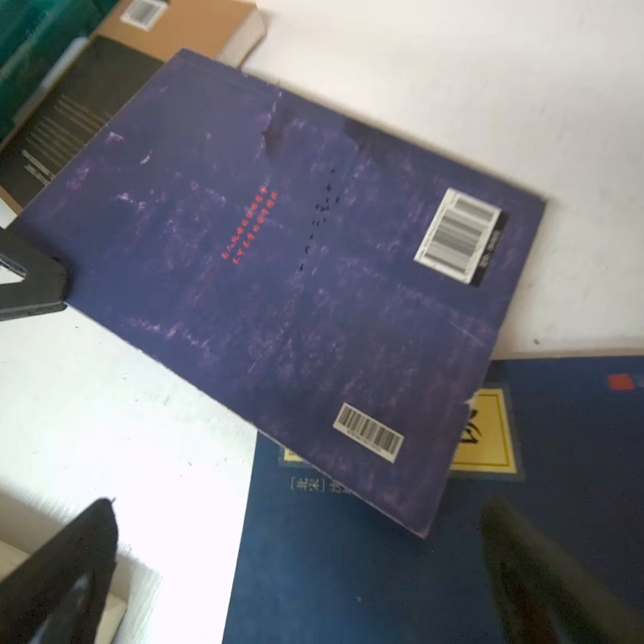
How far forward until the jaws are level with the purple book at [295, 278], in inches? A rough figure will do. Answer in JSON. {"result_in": 3}
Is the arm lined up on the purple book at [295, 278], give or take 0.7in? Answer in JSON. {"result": false}
